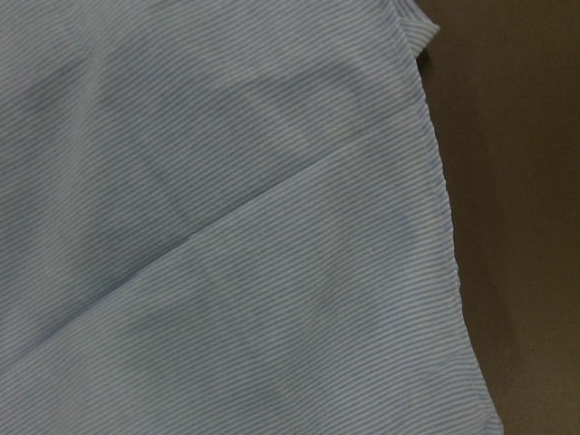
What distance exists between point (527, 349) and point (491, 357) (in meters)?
0.018

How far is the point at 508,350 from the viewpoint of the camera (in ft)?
0.678

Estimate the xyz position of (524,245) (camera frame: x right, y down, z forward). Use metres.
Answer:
(0.113, 0.014, 0.203)

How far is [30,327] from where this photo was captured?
20.4 cm

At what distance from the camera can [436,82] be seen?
0.660ft

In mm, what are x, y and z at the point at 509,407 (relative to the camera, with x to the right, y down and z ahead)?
(109, 95, 208)

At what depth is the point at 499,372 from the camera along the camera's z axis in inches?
8.16

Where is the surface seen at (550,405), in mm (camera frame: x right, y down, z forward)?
(129, 95, 208)

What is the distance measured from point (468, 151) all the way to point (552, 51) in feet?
0.203

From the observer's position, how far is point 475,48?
201 millimetres

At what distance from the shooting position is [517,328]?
206mm

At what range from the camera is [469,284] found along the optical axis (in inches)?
8.02

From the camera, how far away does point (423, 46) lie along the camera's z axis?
19.8 centimetres

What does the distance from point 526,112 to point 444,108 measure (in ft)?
0.129

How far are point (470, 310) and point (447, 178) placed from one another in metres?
0.066

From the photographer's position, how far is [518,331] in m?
0.206

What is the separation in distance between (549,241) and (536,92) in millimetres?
72

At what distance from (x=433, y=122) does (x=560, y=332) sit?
12.0 cm
